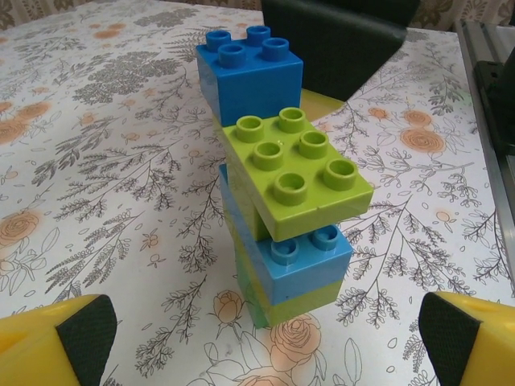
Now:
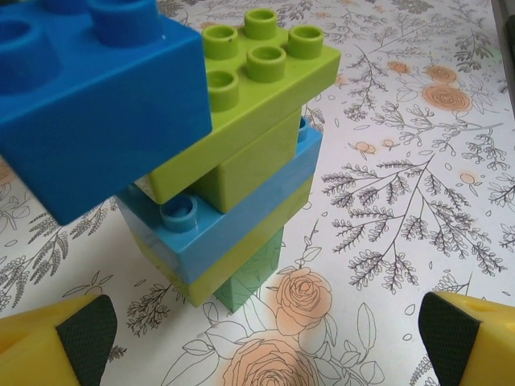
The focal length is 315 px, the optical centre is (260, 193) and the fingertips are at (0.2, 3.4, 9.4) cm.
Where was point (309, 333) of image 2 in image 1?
[301, 368]
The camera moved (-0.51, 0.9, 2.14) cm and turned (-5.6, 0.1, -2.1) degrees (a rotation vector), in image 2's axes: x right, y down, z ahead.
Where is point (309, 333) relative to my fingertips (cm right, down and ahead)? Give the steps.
Match in image 1: (301, 368)
Lens distortion: small
Corrected for the turn = (301, 368) rotated by (5.6, -0.1, 2.1) degrees = (293, 331)
Disparity in x = 293 - 309 = -16 px
Pixels from centre = 293 - 260 = 33 px
Depth = (focal length × move right - pixels from centre × move ahead) / disparity = (315 × (-0.51) - 33 × 2.14) / (-16) = (-160.65 - 70.62) / (-16) = -231.27 / (-16) = 14.5 cm
Right of the camera = (x - centre x) × depth / focal length = (309 - 260) × 14.5 / 315 = 2.3 cm
Down from the camera = (y - centre y) × depth / focal length = (333 - 193) × 14.5 / 315 = 6.4 cm
Offset = (right, down, depth) - fingertips = (2.3, 6.4, 14.5) - (0.2, 3.4, 9.4) = (2.1, 3.0, 5.1) cm
Between the fingers? no
